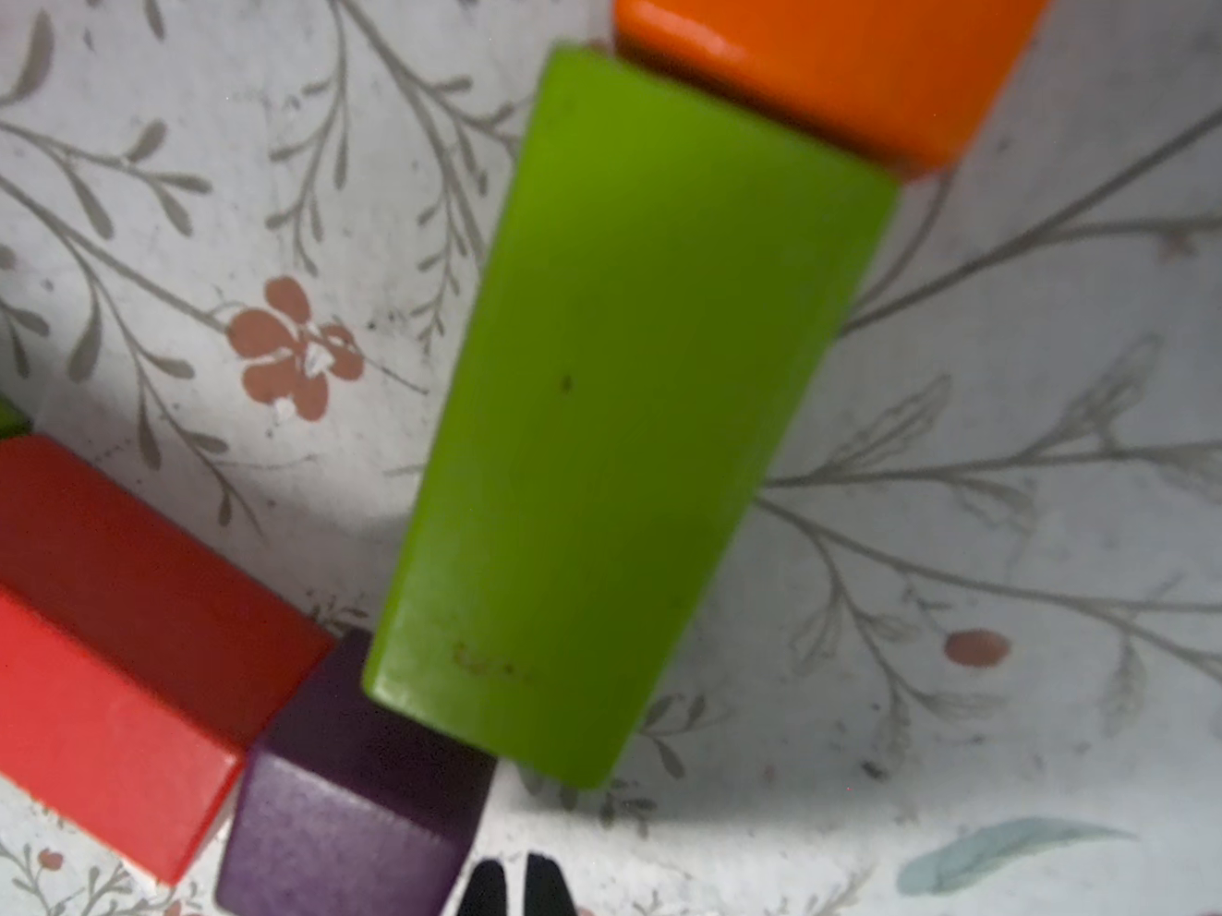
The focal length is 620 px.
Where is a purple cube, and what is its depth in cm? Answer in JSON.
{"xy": [334, 861], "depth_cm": 7.8}
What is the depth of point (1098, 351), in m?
0.073
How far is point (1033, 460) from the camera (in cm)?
7.8
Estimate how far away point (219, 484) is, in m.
0.098
